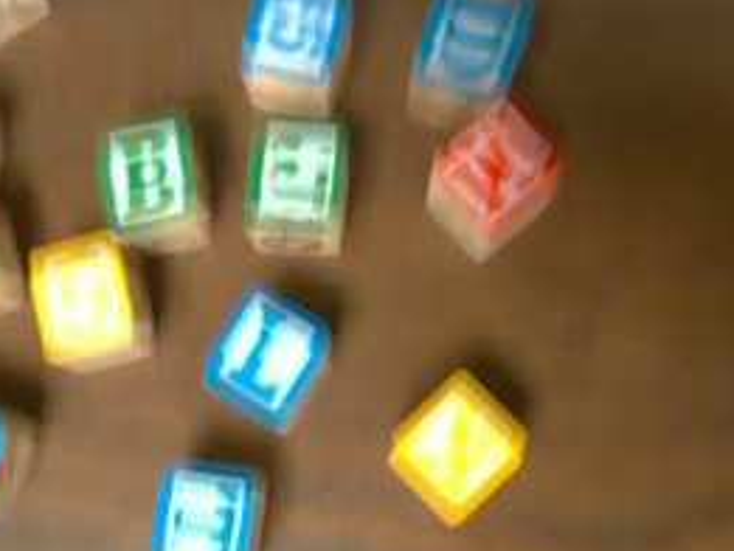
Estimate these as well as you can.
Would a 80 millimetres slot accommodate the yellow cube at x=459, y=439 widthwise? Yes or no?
yes
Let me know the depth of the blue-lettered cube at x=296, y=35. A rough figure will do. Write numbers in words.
two hundred ninety-six millimetres
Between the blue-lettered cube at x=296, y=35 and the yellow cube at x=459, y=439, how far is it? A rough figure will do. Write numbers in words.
one hundred forty-one millimetres
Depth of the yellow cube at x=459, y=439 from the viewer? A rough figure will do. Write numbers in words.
two hundred eighty millimetres
